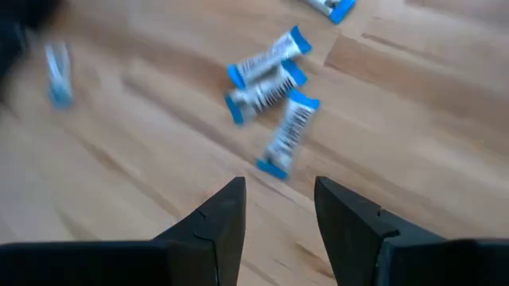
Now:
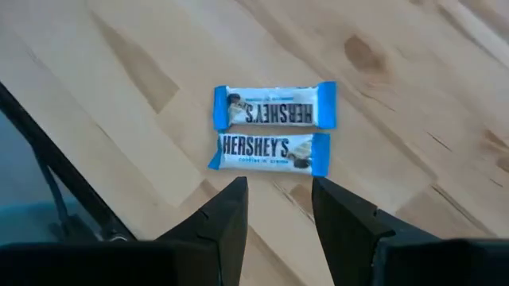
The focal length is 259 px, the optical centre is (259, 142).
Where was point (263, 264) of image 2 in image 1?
out of view
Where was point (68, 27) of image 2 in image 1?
[48, 225]
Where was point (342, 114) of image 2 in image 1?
hidden
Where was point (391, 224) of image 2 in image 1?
on the gripper
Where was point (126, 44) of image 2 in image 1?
[82, 229]
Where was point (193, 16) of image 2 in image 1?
[119, 204]
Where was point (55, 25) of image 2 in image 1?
[40, 225]
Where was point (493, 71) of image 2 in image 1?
[288, 206]
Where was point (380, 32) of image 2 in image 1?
hidden
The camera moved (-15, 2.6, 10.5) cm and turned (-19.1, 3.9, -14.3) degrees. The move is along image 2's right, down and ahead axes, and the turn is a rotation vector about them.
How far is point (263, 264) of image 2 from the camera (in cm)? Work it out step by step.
Match in image 1: out of view, so can't triangulate
Estimated depth ~ 21.7 cm
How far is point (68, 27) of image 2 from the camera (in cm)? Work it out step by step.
Match in image 1: (48, 225)
Lens distortion: small
Without the rotation = (48, 225) rotated by (19.1, -3.9, 14.3) degrees = (17, 81)
Parallax in y = 81 - 27 = 54 px
Pixels from centre = 81 - 142 = -61 px
Depth = (focal length * move down - pixels from centre * move ahead) / parallax = (259 * 2.6 - (-61) * 10.5) / 54 = (673.4 - (-640.5)) / 54 = 1313.9 / 54 = 24.3 cm
